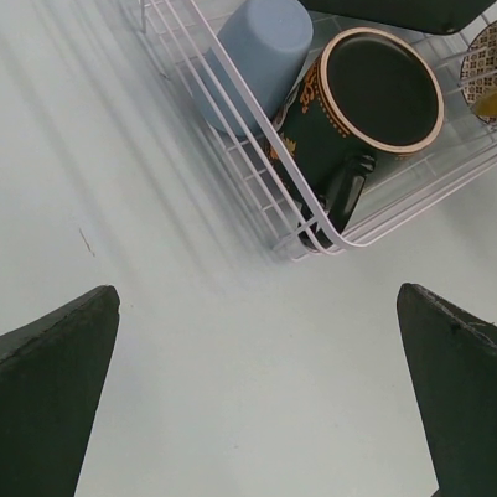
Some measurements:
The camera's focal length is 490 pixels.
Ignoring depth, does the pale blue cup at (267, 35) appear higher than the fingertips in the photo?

Yes

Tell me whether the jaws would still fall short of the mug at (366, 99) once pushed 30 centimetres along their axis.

No

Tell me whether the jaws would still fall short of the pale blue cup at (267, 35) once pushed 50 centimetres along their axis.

No

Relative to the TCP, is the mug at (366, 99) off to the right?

Yes

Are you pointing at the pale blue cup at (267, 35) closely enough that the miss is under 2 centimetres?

No

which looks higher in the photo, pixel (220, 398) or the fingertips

The fingertips

